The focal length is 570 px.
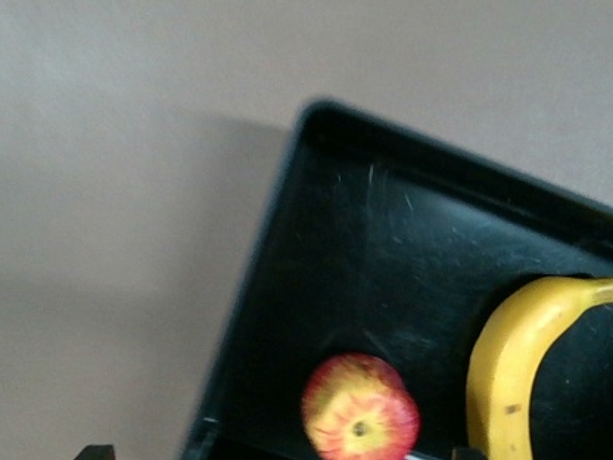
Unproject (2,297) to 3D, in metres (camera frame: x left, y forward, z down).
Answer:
(0.207, 0.389, 0.046)

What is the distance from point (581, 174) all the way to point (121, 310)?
1.067ft

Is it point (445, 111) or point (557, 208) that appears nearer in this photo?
point (557, 208)

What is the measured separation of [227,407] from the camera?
39.7 cm

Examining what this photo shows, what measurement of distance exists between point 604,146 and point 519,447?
0.680 ft

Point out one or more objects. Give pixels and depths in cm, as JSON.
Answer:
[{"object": "banana", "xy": [507, 375], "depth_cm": 35.5}, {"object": "box wall", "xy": [273, 286], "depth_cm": 38.8}, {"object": "apple", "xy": [360, 413], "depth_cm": 33.0}]

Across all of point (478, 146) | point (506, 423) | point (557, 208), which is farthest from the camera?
point (478, 146)

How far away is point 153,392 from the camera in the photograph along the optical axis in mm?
397

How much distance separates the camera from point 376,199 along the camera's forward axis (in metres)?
0.383

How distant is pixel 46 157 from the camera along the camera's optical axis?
380 mm

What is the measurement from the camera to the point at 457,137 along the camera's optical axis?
0.380 m

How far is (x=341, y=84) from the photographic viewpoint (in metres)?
0.377

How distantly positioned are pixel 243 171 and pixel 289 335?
0.379 ft

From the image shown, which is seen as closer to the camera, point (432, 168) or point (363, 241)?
point (432, 168)

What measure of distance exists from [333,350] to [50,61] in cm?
26.6

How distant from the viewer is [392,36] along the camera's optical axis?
1.226ft

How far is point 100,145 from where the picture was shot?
380 millimetres

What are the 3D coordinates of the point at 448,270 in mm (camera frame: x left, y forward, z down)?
(-98, 389, 28)
